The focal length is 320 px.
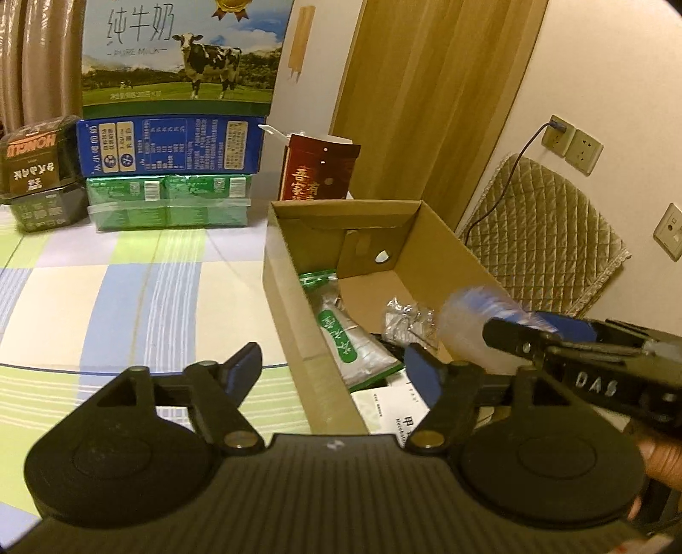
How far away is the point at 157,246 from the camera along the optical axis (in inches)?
16.47

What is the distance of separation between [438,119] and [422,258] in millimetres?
442

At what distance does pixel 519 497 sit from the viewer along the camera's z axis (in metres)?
0.038

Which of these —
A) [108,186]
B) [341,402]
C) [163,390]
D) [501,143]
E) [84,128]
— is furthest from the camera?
[501,143]

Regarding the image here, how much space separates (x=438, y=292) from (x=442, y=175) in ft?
1.689

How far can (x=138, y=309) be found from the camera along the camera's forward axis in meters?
0.334

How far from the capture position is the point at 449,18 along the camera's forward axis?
0.486m

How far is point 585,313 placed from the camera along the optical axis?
1.826ft

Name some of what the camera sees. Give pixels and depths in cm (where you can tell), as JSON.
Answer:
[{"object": "dark red box", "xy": [319, 170], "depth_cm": 42.9}, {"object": "quilted chair", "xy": [541, 238], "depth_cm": 61.8}, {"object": "blue carton", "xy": [170, 145], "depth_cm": 36.3}, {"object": "clear crinkled bag", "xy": [405, 315]}, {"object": "open cardboard box", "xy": [289, 307]}]

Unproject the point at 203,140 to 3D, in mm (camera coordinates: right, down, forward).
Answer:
(-175, -175, 376)

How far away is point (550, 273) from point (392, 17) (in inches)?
25.06

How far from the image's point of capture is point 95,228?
0.409 metres

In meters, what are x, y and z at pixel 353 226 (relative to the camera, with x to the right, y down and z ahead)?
(0.024, -0.055, 0.390)

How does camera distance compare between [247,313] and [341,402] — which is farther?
[247,313]

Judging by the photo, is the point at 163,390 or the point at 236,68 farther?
the point at 236,68

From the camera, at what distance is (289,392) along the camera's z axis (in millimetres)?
311

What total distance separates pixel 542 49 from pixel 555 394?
36.14 inches

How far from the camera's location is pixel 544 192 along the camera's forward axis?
60.8 centimetres
